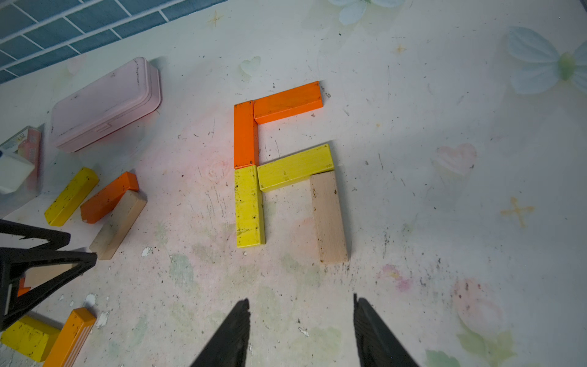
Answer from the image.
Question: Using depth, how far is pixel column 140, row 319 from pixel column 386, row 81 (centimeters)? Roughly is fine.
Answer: The distance separating pixel column 140, row 319 and pixel column 386, row 81 is roughly 41 centimeters.

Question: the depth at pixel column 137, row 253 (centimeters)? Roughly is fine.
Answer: Along the camera's viewing axis, pixel column 137, row 253 is 28 centimeters out.

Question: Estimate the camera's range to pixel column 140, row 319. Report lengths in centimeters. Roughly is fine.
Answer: In camera coordinates, pixel column 140, row 319 has a depth of 26 centimeters.

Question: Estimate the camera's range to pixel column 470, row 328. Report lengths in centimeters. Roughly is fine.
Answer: The distance between the camera and pixel column 470, row 328 comes out to 18 centimeters.

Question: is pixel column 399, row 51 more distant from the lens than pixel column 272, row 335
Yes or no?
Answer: yes

